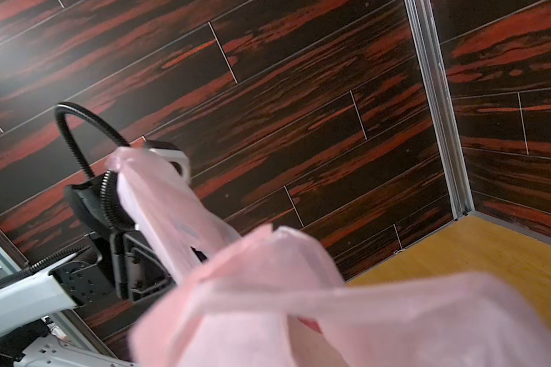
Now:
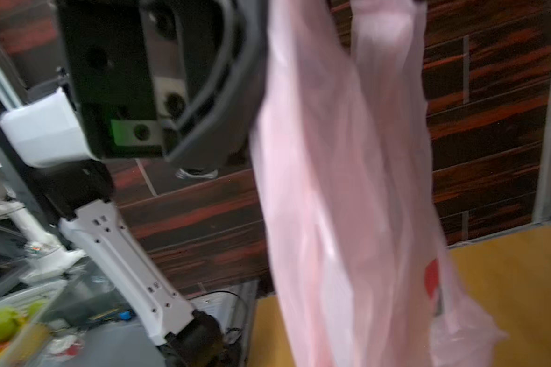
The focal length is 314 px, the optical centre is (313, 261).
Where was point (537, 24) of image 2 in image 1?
[402, 71]
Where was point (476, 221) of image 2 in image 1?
[405, 230]
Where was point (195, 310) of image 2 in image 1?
out of view
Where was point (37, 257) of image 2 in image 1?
hidden
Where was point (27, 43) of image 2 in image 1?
out of view
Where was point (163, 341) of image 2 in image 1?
out of view
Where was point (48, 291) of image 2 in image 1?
out of view
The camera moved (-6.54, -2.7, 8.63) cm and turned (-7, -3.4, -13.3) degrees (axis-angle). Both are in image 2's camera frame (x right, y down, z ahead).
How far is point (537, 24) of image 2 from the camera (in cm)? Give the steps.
In image 1: (402, 71)
Lens distortion: small, but non-square pixels can throw off triangulation
Estimated depth ≈ 57.9 cm
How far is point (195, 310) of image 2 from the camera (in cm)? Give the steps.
In image 1: out of view, so can't triangulate
Estimated depth ≈ 46.5 cm
